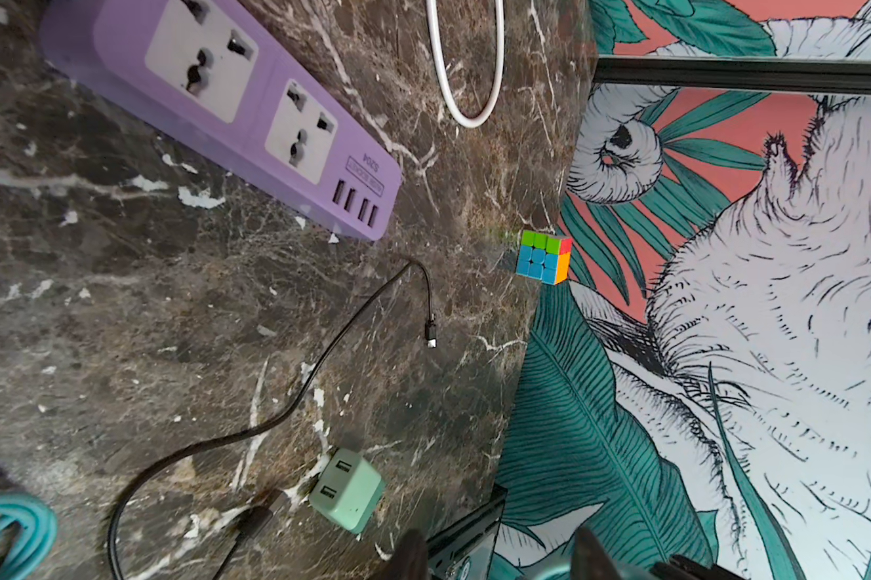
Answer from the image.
The estimated width of the green adapter is 0.049 m.
The camera is separated from the green adapter by 0.306 m.
